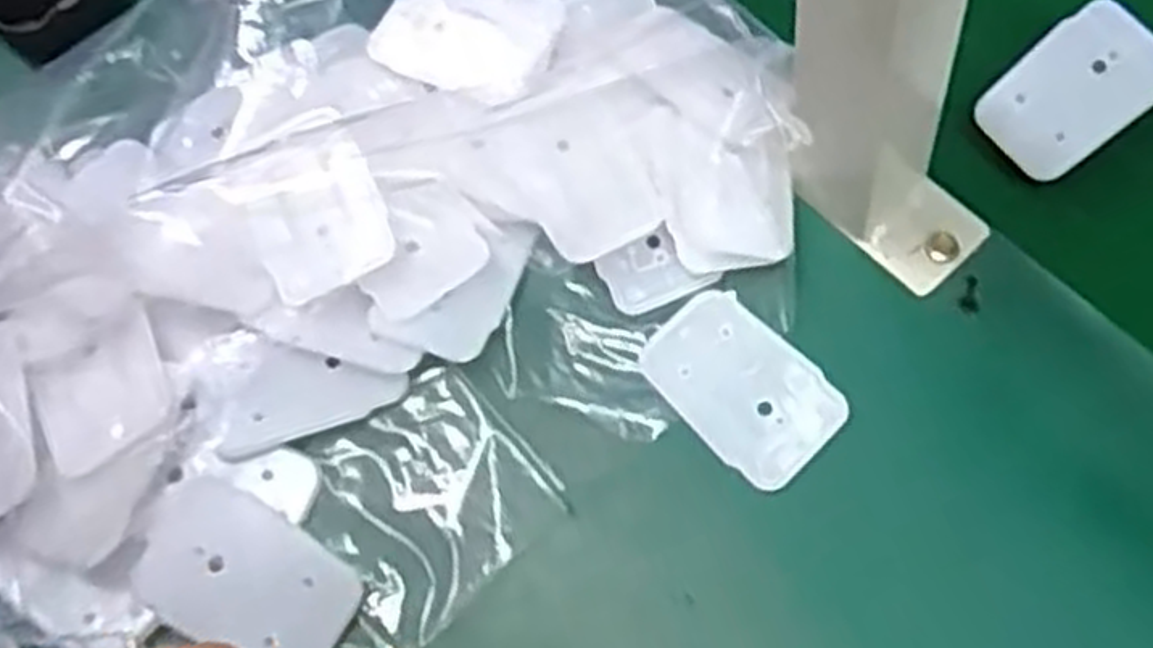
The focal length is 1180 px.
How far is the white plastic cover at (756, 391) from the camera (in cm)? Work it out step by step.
Endpoints: (671, 316), (814, 458)
Actual span ≈ 7.0 cm
Apparent span = √((814 - 671)² + (458 - 316)²) = 202 px
Distance from the camera = focal length · actual span / apparent span = 1180 · 7.0 / 202 = 40.9 cm
